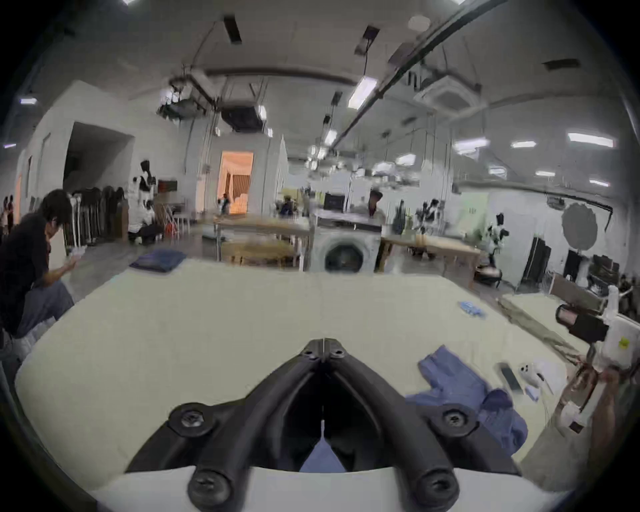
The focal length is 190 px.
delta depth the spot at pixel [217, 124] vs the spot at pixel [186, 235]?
49.0 inches.
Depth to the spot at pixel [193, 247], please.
112.9 inches.
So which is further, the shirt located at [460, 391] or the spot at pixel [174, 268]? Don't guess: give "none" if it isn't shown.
The spot at pixel [174, 268].
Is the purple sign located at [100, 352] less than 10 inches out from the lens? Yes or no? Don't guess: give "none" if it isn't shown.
none
